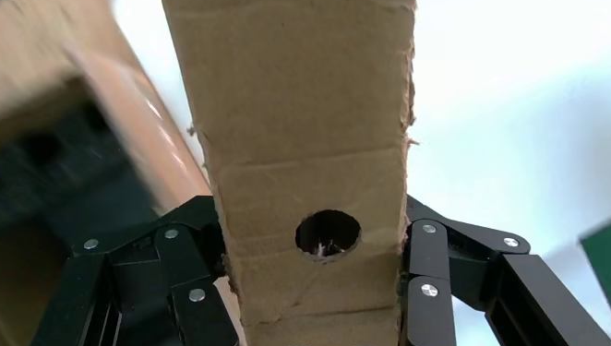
The range from the camera to the surface at (518, 84) is 21.5 in.
The distance from the camera to the surface at (541, 46) comes out to 21.2 in.
From the surface at (449, 125) to the surface at (533, 167) it is 5.6 in.
From the surface at (498, 131) to the surface at (516, 201) it is 4.2 in.
distance from the surface at (541, 46) to the surface at (2, 235) is roughly 29.0 in
The depth at the surface at (516, 201) is 23.1 in.
